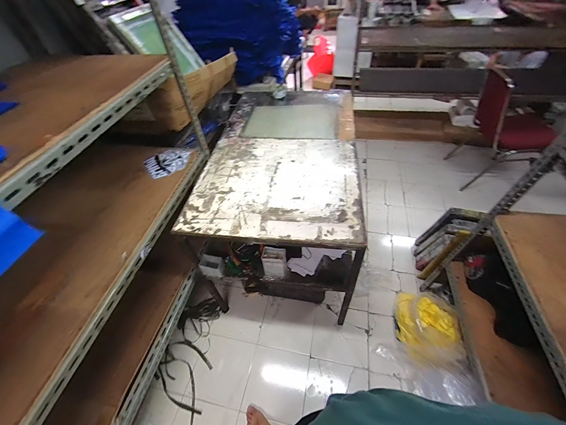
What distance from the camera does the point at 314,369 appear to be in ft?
4.404

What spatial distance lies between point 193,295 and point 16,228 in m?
1.201

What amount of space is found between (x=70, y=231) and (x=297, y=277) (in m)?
0.913

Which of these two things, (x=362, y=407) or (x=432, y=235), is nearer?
(x=362, y=407)

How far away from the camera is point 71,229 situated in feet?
3.047

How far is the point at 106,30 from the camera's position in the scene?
41.86 inches

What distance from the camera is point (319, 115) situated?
57.18 inches

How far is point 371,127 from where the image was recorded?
8.397 ft

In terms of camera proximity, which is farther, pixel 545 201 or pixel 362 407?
pixel 545 201

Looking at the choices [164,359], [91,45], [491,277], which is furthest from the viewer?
[164,359]

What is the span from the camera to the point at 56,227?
933 millimetres

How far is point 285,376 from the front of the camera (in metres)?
1.327

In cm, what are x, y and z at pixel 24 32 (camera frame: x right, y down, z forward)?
(-102.0, -71.2, 97.9)

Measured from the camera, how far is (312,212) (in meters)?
0.949

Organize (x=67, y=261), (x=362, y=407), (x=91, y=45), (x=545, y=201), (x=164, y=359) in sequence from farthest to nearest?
(x=545, y=201) → (x=164, y=359) → (x=91, y=45) → (x=67, y=261) → (x=362, y=407)

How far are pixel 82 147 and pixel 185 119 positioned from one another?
2.232ft

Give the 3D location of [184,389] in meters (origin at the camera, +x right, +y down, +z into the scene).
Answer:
(-0.515, 0.927, 1.294)

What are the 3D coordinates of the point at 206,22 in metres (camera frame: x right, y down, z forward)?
(-0.538, -1.335, 1.736)

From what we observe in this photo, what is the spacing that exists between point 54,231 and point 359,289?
1.526m

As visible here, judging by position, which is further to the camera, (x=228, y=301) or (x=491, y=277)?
(x=228, y=301)

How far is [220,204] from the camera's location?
101.3 cm

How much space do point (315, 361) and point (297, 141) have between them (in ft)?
3.917

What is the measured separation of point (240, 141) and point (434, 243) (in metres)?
1.205
